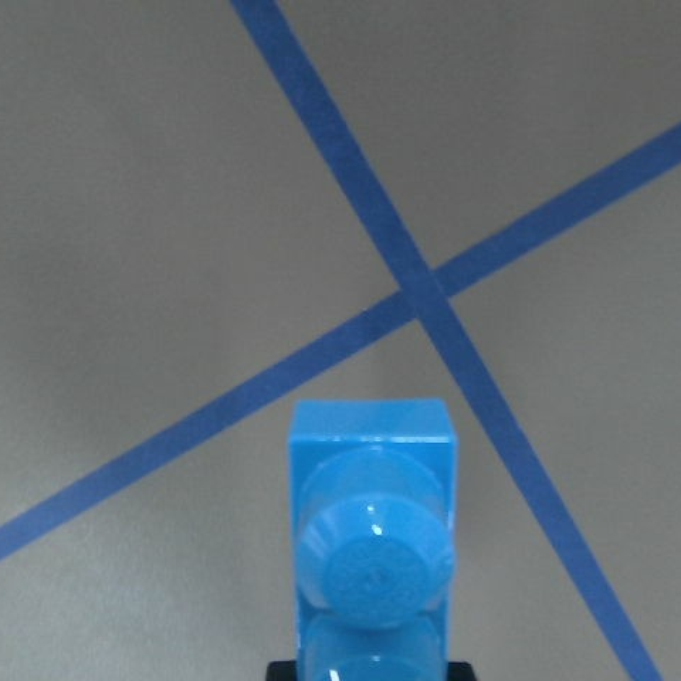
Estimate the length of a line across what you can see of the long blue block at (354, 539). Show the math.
Physical size ≈ 3.1 cm
Opposite edges: (292, 539), (454, 539)
Size in the image = 454 - 292 = 162 px
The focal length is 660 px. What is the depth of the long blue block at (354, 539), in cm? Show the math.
Depth = focal length * physical size / size in the image = 660 * 3.1 / 162 = 12.6 cm
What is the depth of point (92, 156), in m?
0.185
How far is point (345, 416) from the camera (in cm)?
14.6
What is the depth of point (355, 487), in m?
0.127
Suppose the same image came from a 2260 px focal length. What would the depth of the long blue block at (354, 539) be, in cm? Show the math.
Depth = focal length * physical size / size in the image = 2260 * 3.1 / 162 = 43.2 cm
